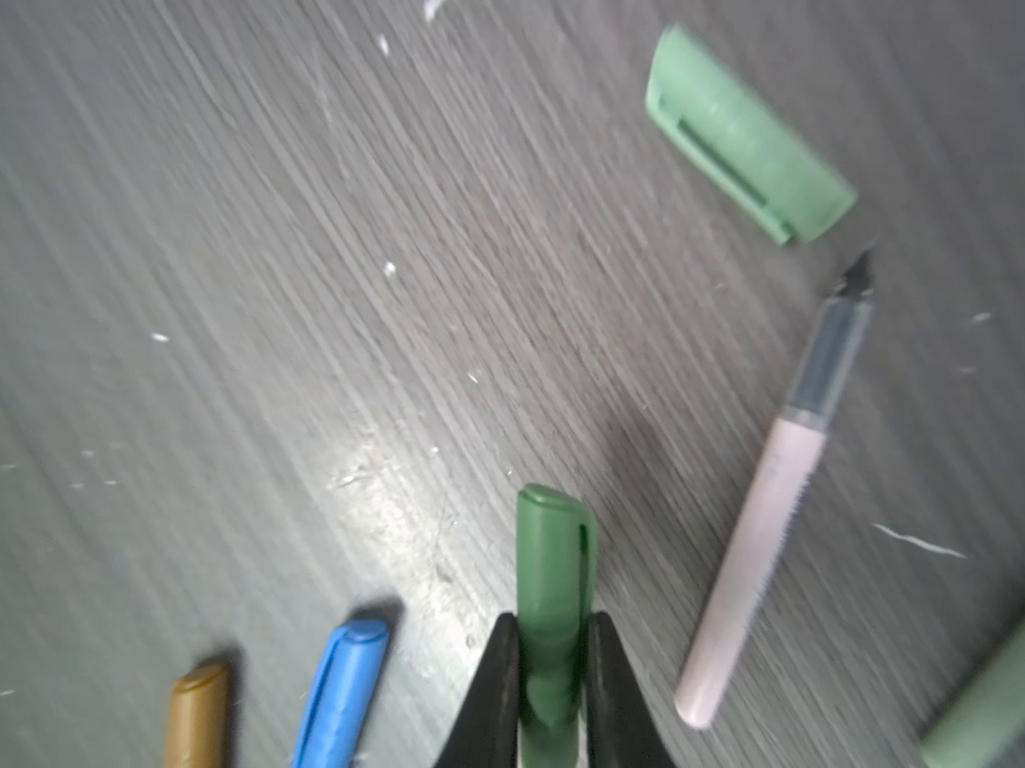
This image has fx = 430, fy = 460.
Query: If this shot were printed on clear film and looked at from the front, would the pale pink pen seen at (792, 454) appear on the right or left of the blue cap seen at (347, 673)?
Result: Right
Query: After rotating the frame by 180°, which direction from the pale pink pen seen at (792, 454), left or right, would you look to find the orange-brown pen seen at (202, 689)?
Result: Right
